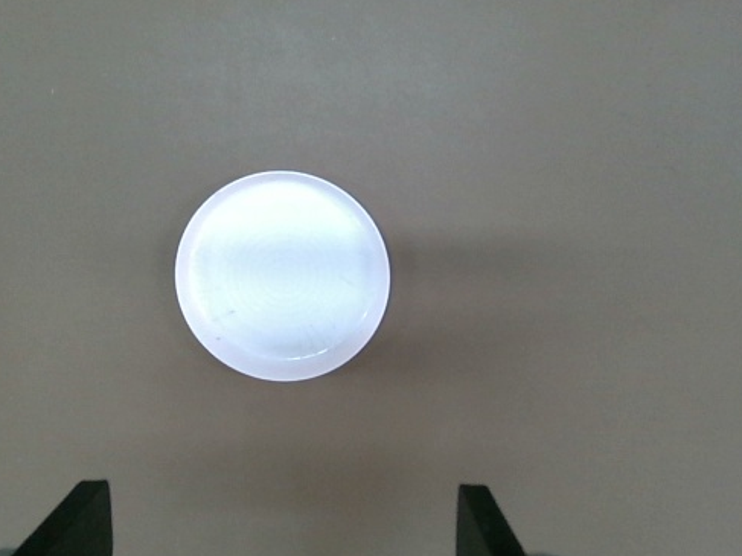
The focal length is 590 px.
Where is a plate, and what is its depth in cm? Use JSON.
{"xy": [281, 276], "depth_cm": 52.2}
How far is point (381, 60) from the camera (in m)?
0.49
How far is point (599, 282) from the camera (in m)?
0.52
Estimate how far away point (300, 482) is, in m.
0.56
